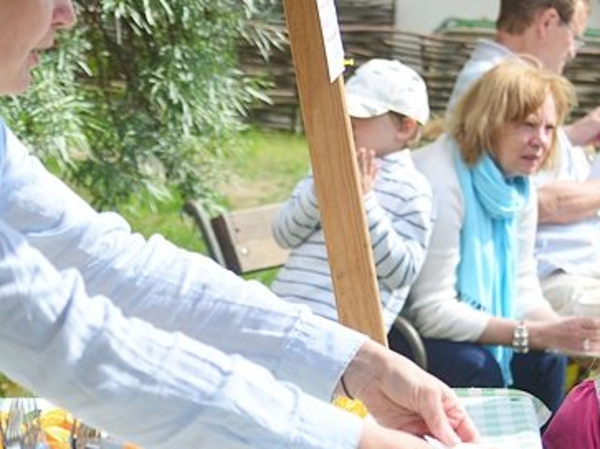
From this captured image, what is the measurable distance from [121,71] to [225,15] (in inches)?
15.0

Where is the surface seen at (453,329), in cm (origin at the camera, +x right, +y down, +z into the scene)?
(47, 32, 483)

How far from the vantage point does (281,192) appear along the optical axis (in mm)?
10400

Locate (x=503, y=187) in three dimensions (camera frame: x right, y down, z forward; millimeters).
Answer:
(640, -117, 4937)

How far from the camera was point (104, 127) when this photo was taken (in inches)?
195

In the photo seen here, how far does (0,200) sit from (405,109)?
264cm

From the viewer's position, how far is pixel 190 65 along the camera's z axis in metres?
4.86

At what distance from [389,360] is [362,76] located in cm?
276

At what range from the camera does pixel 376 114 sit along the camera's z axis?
15.8 ft

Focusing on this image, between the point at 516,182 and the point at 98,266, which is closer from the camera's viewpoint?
the point at 98,266

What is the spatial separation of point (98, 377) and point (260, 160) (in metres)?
9.83

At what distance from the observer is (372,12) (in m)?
13.9

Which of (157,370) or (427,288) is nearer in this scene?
(157,370)

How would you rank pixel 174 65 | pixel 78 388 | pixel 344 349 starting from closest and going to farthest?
pixel 78 388
pixel 344 349
pixel 174 65

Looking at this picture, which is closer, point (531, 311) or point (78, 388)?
point (78, 388)

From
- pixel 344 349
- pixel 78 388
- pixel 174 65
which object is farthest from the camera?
pixel 174 65

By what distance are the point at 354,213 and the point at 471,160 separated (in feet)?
7.40

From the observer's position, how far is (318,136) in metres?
2.79

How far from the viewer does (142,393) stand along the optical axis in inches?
66.7

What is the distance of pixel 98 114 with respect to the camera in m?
4.99

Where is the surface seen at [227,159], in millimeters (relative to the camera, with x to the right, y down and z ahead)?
(-271, -243, 5862)

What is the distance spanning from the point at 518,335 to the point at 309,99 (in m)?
2.20

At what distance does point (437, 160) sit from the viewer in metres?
5.03
